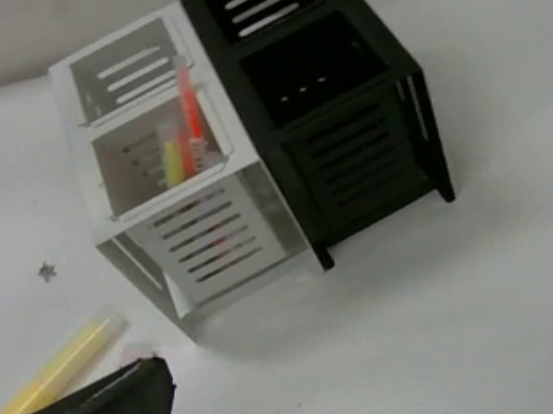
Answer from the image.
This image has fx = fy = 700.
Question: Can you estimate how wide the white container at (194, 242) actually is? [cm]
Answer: 10.6 cm

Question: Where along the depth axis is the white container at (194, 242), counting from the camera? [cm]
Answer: 43.8 cm

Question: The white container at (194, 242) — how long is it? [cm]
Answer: 20.8 cm

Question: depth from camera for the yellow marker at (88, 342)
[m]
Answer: 0.513 m

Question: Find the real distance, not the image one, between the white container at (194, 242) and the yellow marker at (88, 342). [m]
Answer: 0.142 m

